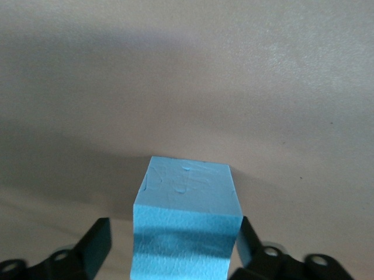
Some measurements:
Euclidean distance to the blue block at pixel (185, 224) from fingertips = 48 mm
